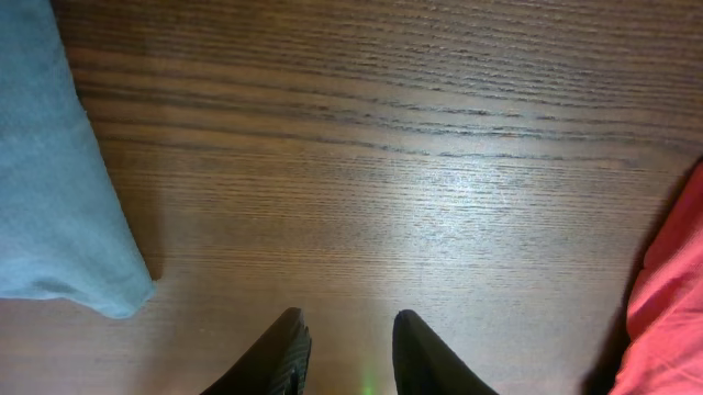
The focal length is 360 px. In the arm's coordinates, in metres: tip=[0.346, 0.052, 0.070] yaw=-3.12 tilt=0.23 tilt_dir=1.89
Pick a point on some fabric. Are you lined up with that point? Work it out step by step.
Fabric: at (69, 254)
Spot straight below the gripper: (337, 167)
Offset right in the picture ≈ -0.121 m
Offset up in the picture ≈ -0.030 m
Picture right, in the arm's axes = (cos(yaw), sin(yaw)) = (cos(-3.12), sin(-3.12)) = (-1.000, -0.022)
Picture up, in the arm's axes = (-sin(yaw), cos(yaw)) = (0.022, -1.000)
Move = offset right × picture right + offset up × picture up = -0.121 × (-1.000, -0.022) + (-0.030) × (0.022, -1.000) = (0.120, 0.033) m
New position = tip + move = (0.346, 0.052) + (0.120, 0.033) = (0.466, 0.085) m
Length of the move = √(0.120² + 0.033²) = 0.124 m
Lined up (within 0.02 m)? 0.124 ≥ 0.02, so no
